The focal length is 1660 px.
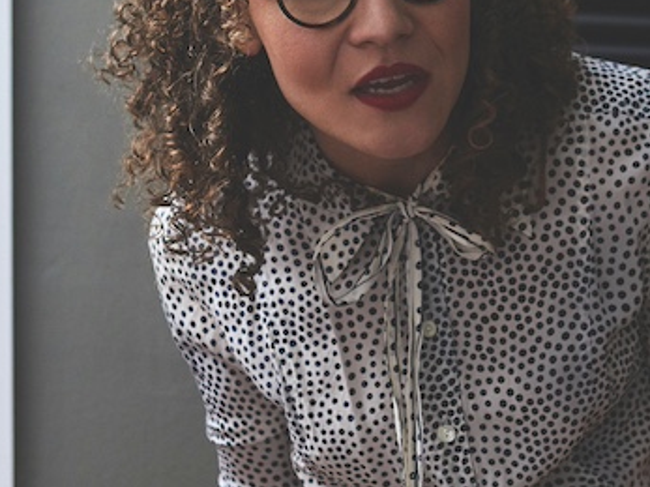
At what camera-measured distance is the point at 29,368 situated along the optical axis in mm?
2160

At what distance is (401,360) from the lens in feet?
4.89

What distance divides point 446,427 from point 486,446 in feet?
0.13

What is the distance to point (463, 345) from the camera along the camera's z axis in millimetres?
1486

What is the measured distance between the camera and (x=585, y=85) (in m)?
1.51

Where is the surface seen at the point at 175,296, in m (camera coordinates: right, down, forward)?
(-0.14, 0.05, 1.60)

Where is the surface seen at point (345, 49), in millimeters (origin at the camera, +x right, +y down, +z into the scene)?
(17, -161, 1377)

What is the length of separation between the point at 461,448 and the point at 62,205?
2.82 ft

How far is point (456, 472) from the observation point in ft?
4.84

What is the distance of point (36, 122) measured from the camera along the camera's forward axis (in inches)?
85.4

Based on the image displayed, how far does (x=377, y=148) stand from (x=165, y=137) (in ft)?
0.85

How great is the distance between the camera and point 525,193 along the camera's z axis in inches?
57.6

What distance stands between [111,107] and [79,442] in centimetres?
44

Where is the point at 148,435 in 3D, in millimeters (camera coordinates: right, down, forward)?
(-229, 250, 2178)

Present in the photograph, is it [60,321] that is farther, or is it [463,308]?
[60,321]

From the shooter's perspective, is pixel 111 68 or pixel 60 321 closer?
pixel 111 68

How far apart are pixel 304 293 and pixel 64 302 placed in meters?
0.72

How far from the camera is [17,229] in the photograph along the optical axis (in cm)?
217

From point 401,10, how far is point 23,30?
36.6 inches

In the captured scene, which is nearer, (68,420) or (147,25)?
(147,25)

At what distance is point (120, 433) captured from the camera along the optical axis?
2170 millimetres
